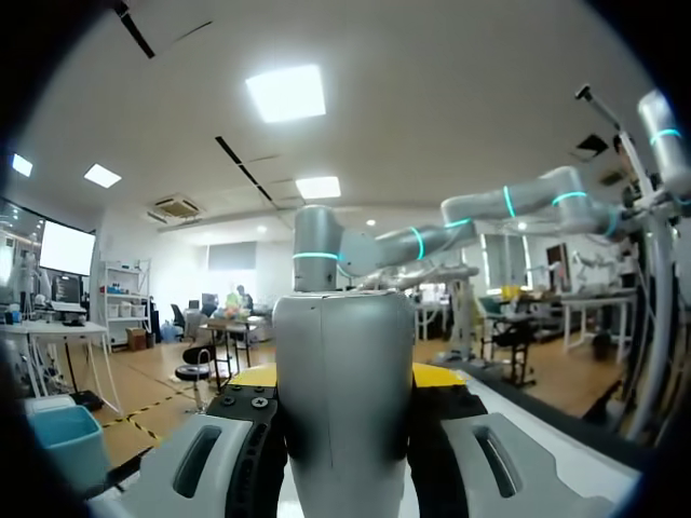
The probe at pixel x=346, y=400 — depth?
0.063 m.
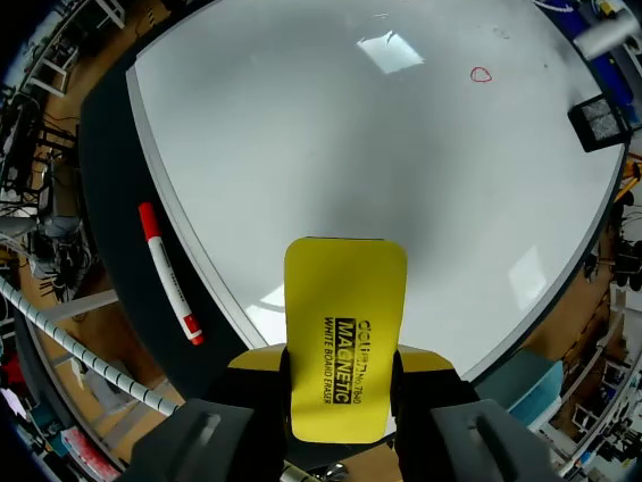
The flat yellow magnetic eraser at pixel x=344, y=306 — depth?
0.086 m.
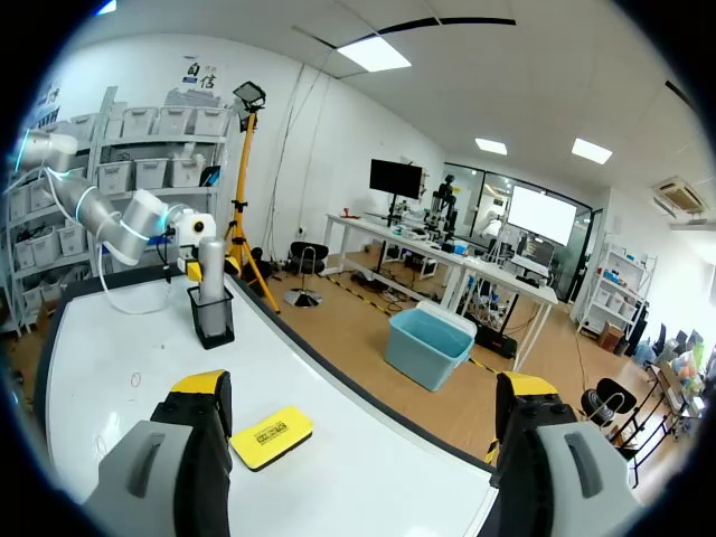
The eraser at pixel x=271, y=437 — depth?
0.221 m.
